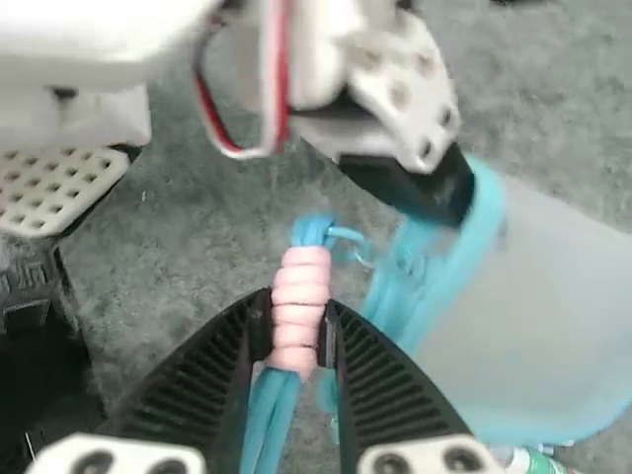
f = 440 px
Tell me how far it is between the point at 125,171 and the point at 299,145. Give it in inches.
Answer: roughly 4 inches
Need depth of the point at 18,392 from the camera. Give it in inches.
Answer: That's 8 inches.
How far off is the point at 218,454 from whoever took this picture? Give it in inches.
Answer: Looks like 3 inches.
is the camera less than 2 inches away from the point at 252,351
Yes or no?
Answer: no
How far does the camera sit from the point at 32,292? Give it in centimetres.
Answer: 23 centimetres.
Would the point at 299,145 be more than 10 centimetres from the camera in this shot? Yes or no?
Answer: yes
